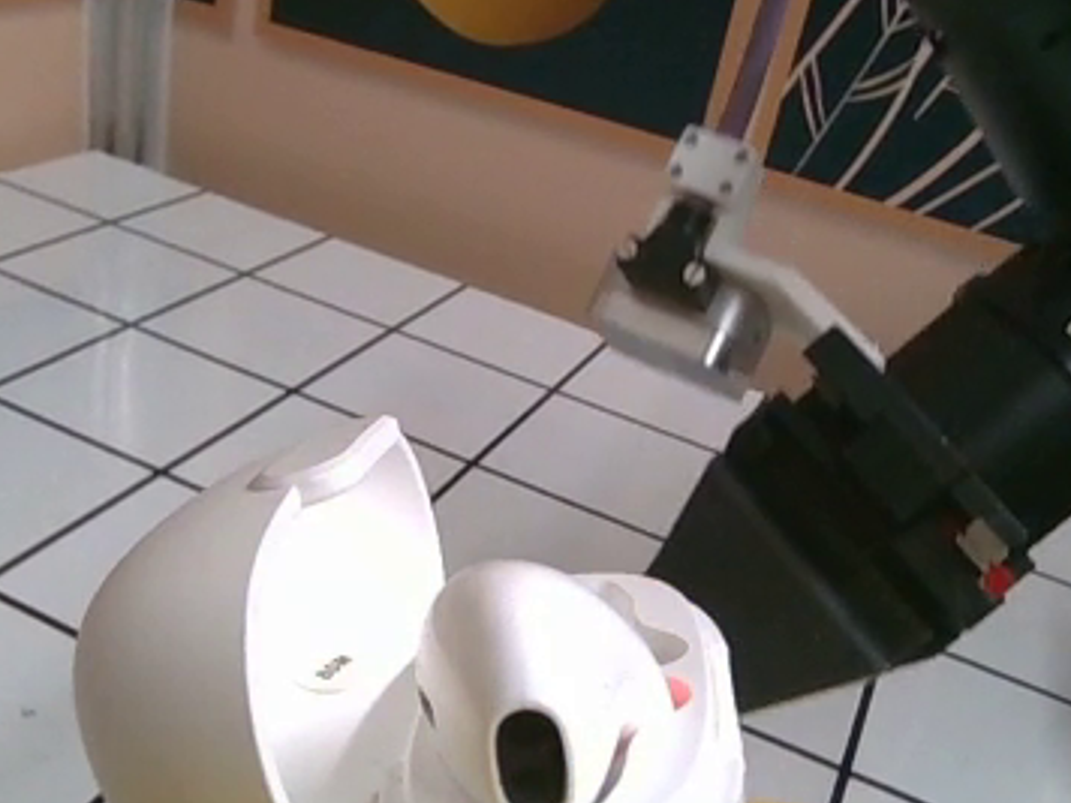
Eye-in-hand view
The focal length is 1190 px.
### To pick up the earbud at column 540, row 690, how wide is it across, in millimeters?
13 millimeters

